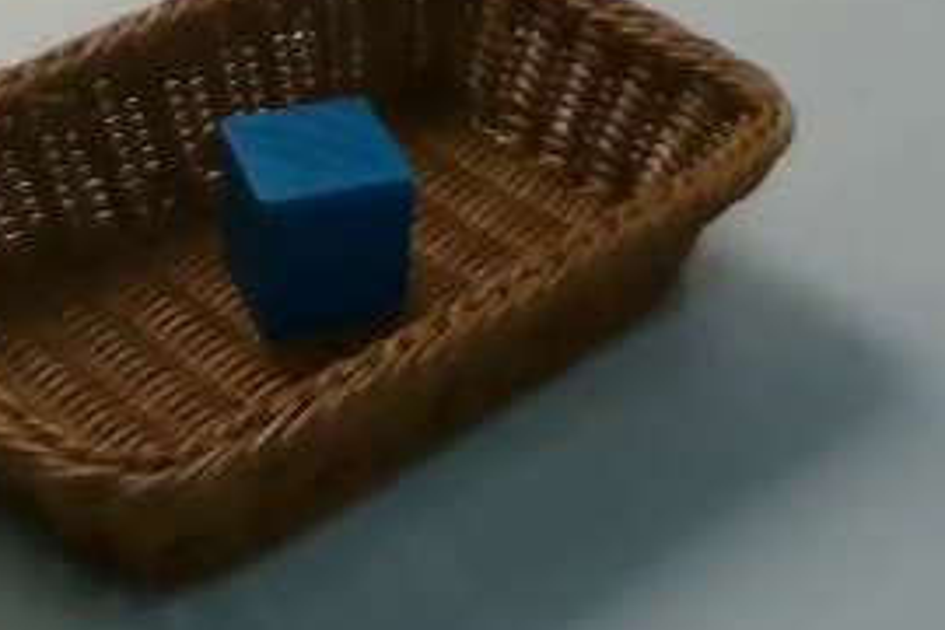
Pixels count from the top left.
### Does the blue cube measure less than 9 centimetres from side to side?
yes

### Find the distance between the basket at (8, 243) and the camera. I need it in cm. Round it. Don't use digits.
sixty-nine centimetres

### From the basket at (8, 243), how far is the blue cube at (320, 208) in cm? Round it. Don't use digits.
eleven centimetres

